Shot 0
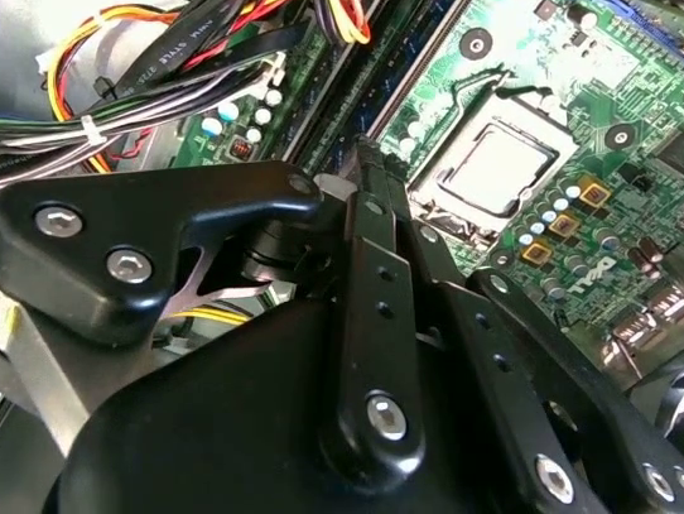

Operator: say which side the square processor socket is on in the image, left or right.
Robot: right
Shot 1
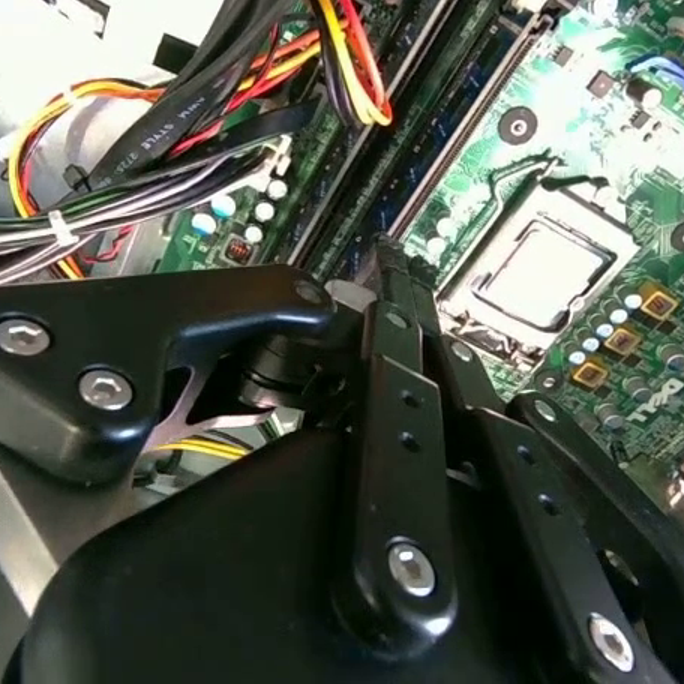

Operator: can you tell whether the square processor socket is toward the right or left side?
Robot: right
